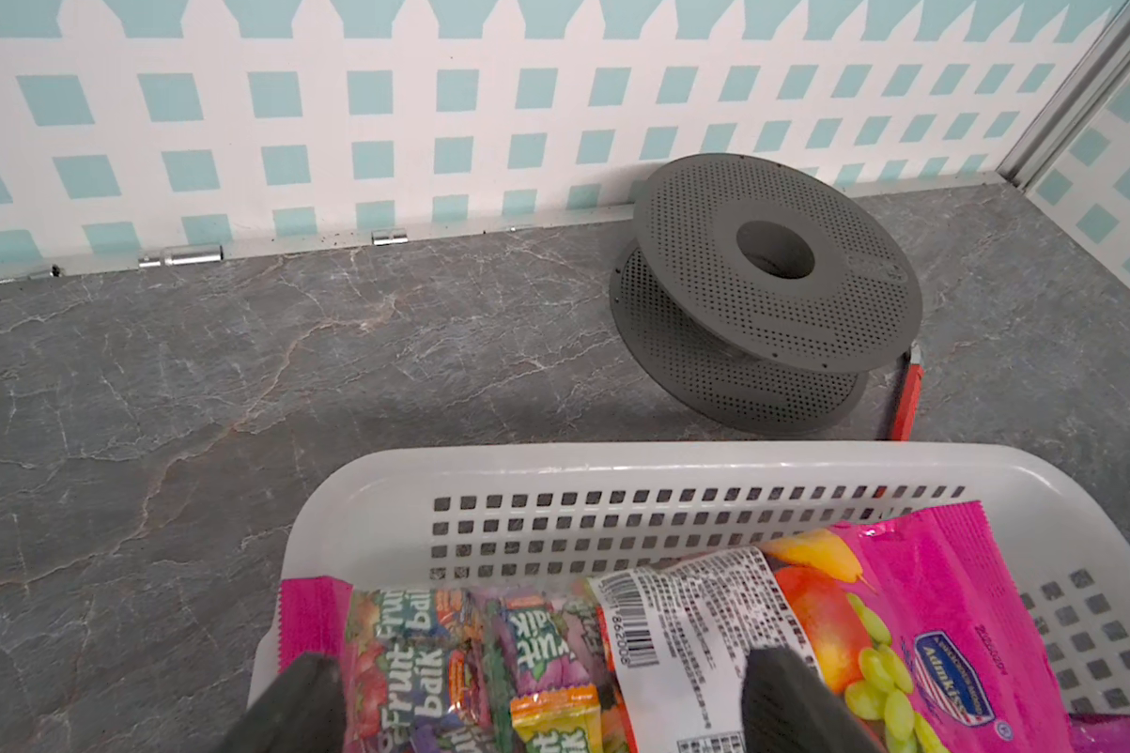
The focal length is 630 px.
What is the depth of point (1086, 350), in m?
0.520
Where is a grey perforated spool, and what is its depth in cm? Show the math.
Location: (771, 399)
Opposite edges: (611, 297), (834, 421)
Apparent size = √((834 − 611)² + (421 − 297)²) = 255 px
Actual size ≈ 17.1 cm
Depth = focal length × actual size ÷ apparent size = 630 × 17.1 ÷ 255 = 42.2 cm
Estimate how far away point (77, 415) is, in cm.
34.5
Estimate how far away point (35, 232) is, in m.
0.420
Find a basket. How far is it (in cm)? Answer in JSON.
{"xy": [508, 512], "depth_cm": 25.8}
